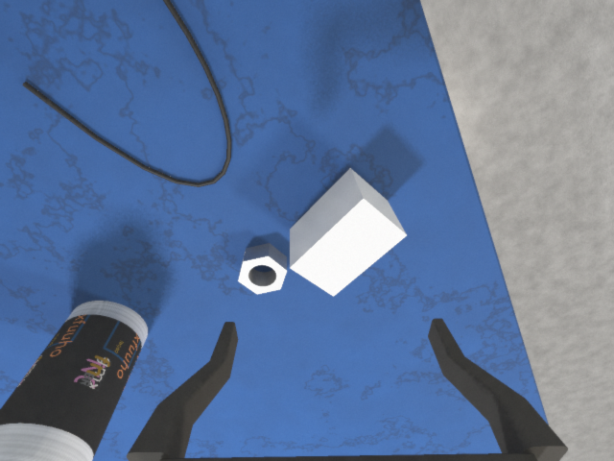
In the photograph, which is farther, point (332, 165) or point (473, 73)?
point (473, 73)

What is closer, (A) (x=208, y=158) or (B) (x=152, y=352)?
(A) (x=208, y=158)

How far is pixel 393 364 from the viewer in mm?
334

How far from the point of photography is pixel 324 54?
182 millimetres

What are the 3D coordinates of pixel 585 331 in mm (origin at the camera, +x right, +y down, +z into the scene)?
(1290, 469, 1530)

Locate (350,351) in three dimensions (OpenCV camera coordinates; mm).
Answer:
(42, 116, 320)

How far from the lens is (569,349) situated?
1594 millimetres

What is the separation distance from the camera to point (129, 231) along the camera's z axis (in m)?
0.236

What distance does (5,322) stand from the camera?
277mm

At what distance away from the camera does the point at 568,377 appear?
5.657 ft

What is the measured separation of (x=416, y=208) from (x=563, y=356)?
1929mm

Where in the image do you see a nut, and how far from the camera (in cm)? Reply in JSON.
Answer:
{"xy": [263, 278], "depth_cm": 25.6}

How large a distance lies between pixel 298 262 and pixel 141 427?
322 millimetres

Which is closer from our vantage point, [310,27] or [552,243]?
[310,27]

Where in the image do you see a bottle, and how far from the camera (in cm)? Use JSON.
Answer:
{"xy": [73, 386], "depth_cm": 21.2}

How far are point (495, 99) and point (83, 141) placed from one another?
106.0 centimetres

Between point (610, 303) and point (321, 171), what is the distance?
182.5 centimetres

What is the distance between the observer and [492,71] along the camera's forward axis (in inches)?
35.82

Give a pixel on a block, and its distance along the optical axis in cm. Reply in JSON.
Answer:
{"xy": [343, 233], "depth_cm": 19.3}

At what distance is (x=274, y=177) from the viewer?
22.0cm
